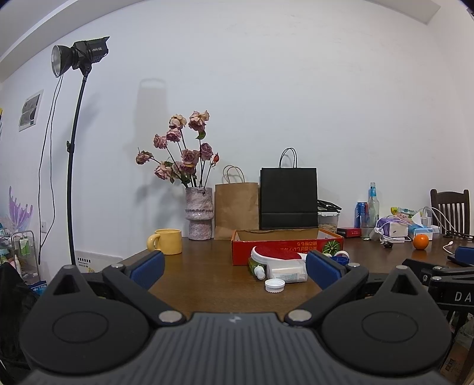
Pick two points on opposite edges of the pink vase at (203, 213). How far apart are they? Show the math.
True size ≈ 12.4 cm
Edge pixels: (186, 213), (213, 213)
Size in the image = 213 − 186 = 27 px
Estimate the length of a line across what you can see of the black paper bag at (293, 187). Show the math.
True size ≈ 25.1 cm
Edge pixels: (260, 189), (316, 187)
Size in the image = √((316 − 260)² + (189 − 187)²) = 56 px
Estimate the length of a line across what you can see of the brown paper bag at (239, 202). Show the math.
True size ≈ 20.6 cm
Edge pixels: (214, 202), (258, 202)
Size in the image = 258 − 214 = 44 px
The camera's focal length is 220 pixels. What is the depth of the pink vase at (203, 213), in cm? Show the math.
Depth = focal length × true size ÷ size in the image = 220 × 12.4 ÷ 27 = 101.0 cm
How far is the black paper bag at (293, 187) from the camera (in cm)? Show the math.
Depth = focal length × true size ÷ size in the image = 220 × 25.1 ÷ 56 = 98.6 cm
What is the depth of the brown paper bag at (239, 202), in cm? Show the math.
Depth = focal length × true size ÷ size in the image = 220 × 20.6 ÷ 44 = 103.0 cm
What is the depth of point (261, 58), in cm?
106.9
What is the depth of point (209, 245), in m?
0.866
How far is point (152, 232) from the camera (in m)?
1.112
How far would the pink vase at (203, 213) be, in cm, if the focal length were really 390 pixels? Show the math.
Depth = focal length × true size ÷ size in the image = 390 × 12.4 ÷ 27 = 179.1 cm
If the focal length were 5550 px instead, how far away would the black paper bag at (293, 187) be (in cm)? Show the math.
Depth = focal length × true size ÷ size in the image = 5550 × 25.1 ÷ 56 = 2487.6 cm
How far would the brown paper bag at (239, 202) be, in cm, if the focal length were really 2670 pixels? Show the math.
Depth = focal length × true size ÷ size in the image = 2670 × 20.6 ÷ 44 = 1250.0 cm
